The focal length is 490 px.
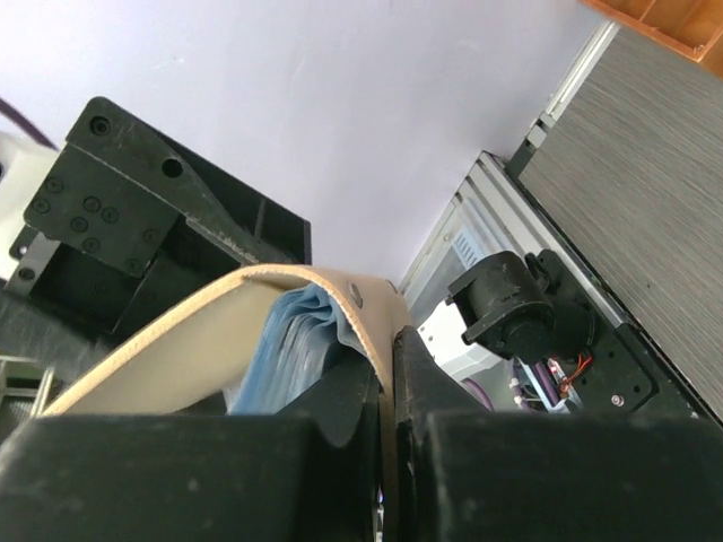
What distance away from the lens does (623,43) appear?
0.503 metres

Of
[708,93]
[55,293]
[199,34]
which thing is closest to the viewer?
[55,293]

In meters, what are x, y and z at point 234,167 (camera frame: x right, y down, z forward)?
(-0.161, -0.132, 0.639)

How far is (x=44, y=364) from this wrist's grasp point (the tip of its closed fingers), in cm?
13.7

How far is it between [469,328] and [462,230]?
1.033 feet

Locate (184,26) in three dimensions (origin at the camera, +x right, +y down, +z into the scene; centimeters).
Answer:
(-18.3, -25.5, 52.3)

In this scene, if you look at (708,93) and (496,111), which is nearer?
(708,93)

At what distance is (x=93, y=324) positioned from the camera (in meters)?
0.205

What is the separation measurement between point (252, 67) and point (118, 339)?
443 mm

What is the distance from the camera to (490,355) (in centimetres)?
41.9

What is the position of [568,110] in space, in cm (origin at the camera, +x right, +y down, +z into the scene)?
(24.5, -19.0, 55.9)

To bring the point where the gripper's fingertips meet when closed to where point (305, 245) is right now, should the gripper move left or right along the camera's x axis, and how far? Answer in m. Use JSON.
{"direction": "left", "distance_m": 0.032}

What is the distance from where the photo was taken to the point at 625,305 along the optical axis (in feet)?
1.462

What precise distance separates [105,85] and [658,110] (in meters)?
0.571

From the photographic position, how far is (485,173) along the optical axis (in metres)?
0.681

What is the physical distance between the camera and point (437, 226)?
76.2 cm

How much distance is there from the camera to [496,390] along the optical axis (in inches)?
22.72

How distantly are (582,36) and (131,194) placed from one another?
61.6 centimetres

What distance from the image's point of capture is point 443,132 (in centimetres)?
66.8

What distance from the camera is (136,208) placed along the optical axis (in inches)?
8.26

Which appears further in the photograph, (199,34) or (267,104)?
(267,104)

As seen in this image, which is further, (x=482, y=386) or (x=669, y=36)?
(x=482, y=386)

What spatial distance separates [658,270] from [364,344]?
415 millimetres

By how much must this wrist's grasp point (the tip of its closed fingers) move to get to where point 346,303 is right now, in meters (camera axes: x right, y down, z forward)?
(-0.011, -0.013, -0.039)

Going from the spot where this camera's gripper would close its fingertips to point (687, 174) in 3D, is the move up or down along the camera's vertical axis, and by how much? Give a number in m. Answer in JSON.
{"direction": "up", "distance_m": 0.106}

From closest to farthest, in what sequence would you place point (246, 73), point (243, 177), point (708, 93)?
point (708, 93) < point (246, 73) < point (243, 177)

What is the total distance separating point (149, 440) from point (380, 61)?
2.012ft
